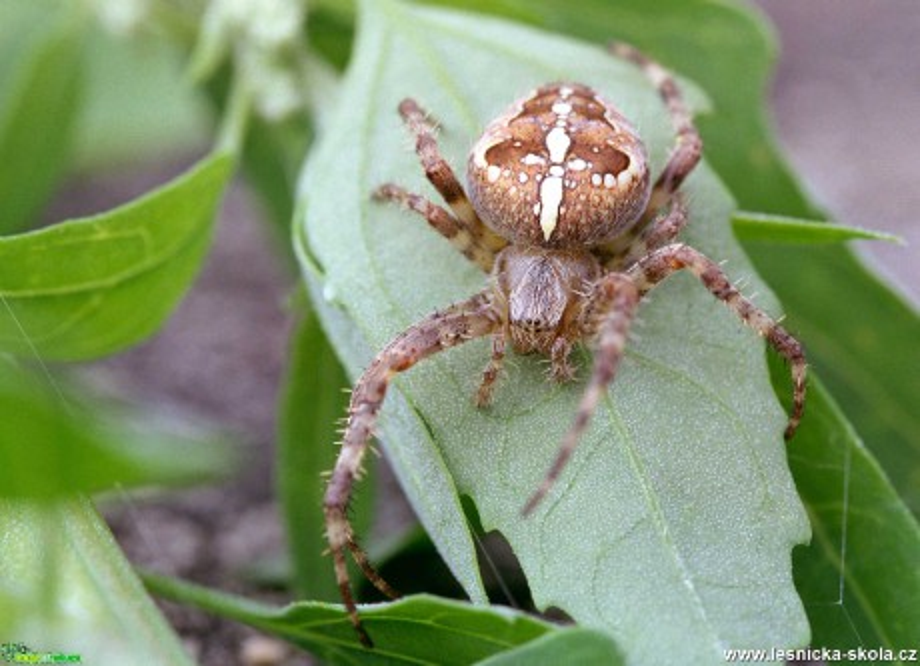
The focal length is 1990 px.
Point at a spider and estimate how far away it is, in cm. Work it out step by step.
Pixel: (547, 261)
Edges: (331, 549), (679, 93)
Apparent span = √((679 - 331)² + (549 - 93)²) = 574 px
Actual span ≈ 3.0 cm
Depth = focal length · actual span / apparent span = 1990 · 3.0 / 574 = 10.4 cm
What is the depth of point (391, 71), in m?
0.110
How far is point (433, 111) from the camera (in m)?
0.108
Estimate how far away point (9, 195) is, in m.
0.127
